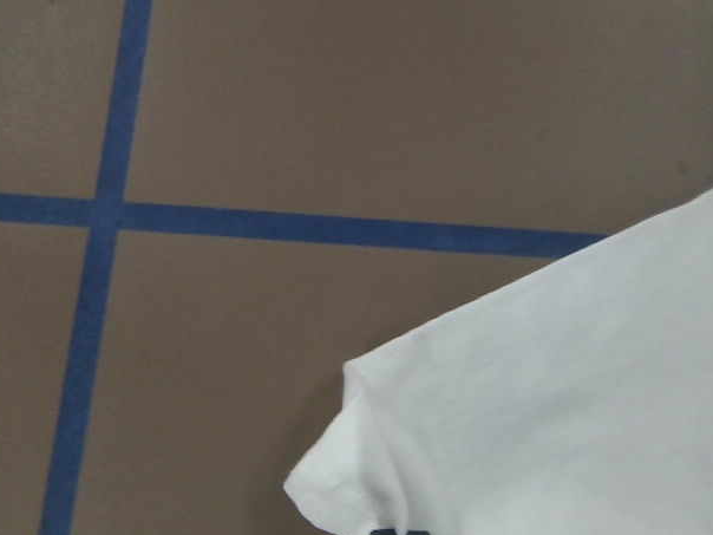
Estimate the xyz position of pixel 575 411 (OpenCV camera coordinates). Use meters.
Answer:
(0.073, 0.048, 0.183)

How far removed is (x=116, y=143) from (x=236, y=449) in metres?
0.114

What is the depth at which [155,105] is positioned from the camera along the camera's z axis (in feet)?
0.646

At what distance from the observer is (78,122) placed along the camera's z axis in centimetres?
19.5

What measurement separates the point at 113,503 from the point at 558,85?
0.212 metres

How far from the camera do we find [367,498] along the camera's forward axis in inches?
6.61

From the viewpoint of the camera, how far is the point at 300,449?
18.1cm

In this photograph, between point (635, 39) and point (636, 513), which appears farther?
point (635, 39)

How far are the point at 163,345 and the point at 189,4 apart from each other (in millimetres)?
125

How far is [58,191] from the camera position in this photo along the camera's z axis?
19.1 centimetres

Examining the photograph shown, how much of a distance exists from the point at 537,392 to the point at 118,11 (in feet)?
0.661

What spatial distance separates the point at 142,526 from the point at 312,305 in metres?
0.089

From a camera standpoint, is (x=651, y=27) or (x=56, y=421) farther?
(x=651, y=27)

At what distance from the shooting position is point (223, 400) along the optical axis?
182mm

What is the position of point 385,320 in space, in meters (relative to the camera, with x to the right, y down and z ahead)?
(0.010, 0.018, 0.188)

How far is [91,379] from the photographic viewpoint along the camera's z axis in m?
0.182

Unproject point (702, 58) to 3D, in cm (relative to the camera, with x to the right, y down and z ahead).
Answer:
(13.3, -8.0, 20.8)

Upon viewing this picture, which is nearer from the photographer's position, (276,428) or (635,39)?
(276,428)

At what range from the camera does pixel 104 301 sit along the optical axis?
0.186 metres

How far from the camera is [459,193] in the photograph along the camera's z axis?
0.196 m

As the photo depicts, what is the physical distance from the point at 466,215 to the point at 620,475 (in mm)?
101
